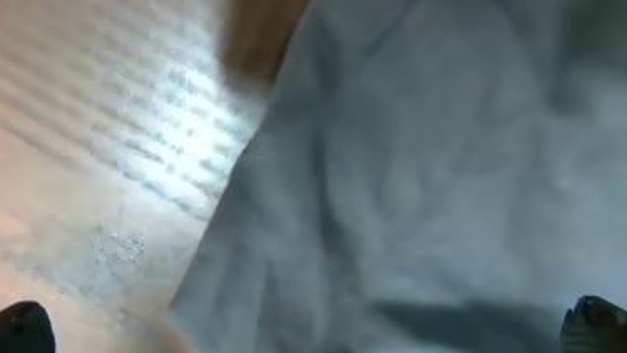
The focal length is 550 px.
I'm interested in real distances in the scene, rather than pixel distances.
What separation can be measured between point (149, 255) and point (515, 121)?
0.402ft

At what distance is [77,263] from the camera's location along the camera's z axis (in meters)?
0.184

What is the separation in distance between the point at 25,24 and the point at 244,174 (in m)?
0.076

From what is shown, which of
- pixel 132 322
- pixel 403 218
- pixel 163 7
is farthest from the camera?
pixel 132 322

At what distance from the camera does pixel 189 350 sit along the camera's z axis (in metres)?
0.198

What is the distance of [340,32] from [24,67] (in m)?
0.093

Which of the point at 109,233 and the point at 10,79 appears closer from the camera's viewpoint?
the point at 10,79

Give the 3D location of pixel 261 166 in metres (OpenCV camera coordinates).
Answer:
(-0.015, -0.003, 0.163)

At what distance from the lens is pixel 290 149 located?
0.160m

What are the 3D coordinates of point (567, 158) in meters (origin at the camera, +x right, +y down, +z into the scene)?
(0.074, -0.006, 0.159)

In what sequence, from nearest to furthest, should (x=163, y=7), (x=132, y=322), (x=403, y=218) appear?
(x=163, y=7) → (x=403, y=218) → (x=132, y=322)

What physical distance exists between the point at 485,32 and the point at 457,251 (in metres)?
0.069

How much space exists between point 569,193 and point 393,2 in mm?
78

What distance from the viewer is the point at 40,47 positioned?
6.01 inches

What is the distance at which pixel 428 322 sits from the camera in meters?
0.186

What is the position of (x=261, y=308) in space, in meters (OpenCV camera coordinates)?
(-0.017, 0.044, 0.186)

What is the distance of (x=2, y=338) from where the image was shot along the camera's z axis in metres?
0.082

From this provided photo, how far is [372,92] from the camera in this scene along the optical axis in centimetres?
15.3

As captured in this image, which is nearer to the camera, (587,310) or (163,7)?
(587,310)

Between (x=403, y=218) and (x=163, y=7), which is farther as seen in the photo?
(x=403, y=218)

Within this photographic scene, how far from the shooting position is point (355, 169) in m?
0.163

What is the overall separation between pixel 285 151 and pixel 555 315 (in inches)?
4.15

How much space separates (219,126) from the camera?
0.161m
